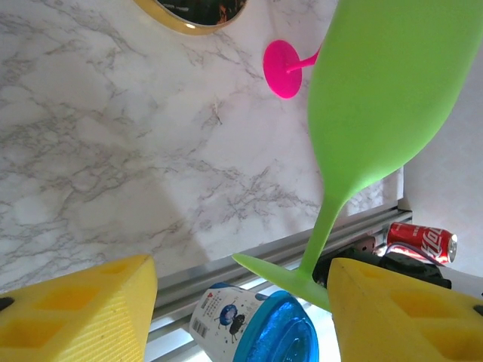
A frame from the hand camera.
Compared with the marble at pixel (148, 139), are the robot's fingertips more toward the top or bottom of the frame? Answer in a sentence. The robot's fingertips are closer to the bottom edge than the marble at pixel (148, 139).
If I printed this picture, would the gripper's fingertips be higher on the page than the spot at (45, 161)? No.
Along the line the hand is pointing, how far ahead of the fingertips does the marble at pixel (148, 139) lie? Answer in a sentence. Looking down the gripper's axis, the fingertips are behind the marble at pixel (148, 139) by 0.185 m.
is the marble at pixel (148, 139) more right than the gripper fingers no
